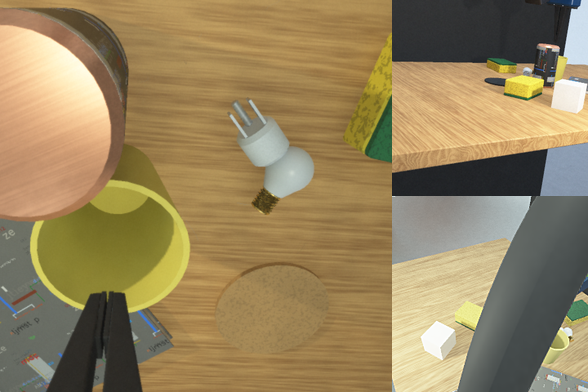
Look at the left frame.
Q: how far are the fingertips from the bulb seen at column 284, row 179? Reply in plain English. The distance from the fingertips to the bulb seen at column 284, row 179 is 14 centimeters.
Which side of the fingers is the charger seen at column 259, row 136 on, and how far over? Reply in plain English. To be in line with the charger seen at column 259, row 136, the fingertips should slide 8 centimeters to the right.
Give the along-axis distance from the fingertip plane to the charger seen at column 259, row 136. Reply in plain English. The remaining forward travel before the fingers are even with the charger seen at column 259, row 136 is 10 centimeters.
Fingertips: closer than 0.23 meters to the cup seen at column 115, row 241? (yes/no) yes
